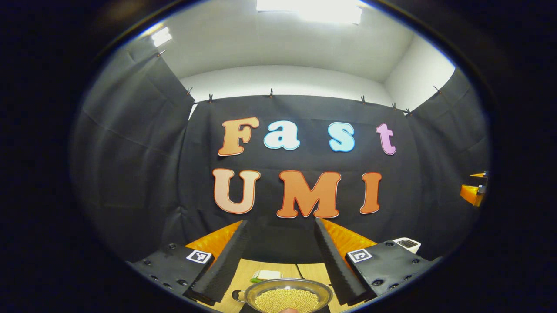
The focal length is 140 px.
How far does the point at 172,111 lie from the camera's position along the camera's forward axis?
0.791 metres

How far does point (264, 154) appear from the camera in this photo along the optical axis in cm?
83.7

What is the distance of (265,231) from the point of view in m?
0.698

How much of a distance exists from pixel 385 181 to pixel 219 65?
292.9 centimetres

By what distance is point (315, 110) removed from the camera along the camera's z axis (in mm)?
920

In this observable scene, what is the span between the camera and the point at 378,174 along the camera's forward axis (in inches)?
26.37

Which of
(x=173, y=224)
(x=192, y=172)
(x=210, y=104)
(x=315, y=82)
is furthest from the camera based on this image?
(x=315, y=82)

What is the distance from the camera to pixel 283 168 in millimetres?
792

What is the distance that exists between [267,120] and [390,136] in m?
0.906

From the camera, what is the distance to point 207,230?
72.0 cm

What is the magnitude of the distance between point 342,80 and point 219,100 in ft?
6.043

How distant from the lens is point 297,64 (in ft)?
6.094

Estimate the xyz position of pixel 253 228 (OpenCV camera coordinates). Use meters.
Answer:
(-0.140, 0.471, 0.710)

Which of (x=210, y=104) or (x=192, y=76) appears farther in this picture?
(x=192, y=76)

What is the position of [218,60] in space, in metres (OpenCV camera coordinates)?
(-1.021, -1.920, 1.679)

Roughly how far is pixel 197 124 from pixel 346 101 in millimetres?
1207

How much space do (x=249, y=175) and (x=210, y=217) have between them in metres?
0.418

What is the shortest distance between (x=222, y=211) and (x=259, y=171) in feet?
1.212

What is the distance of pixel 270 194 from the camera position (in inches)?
29.55

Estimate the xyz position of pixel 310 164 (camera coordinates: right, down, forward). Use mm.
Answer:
(194, 50, 775)

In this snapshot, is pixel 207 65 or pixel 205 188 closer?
pixel 205 188

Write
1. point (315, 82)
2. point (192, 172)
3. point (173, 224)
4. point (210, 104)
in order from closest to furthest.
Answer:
point (173, 224)
point (192, 172)
point (210, 104)
point (315, 82)

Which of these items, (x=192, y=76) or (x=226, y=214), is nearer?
(x=226, y=214)
